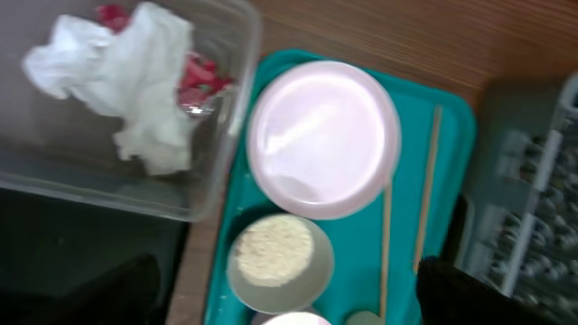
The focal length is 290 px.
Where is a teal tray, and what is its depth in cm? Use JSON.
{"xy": [349, 296], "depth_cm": 40.8}
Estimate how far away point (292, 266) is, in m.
0.370
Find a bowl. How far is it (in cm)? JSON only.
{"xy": [285, 298], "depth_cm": 36.1}
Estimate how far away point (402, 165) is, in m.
0.393
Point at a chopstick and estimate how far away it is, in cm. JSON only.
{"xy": [430, 168], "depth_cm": 40.2}
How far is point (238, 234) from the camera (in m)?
0.359
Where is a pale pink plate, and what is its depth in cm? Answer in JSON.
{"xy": [323, 139], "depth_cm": 36.1}
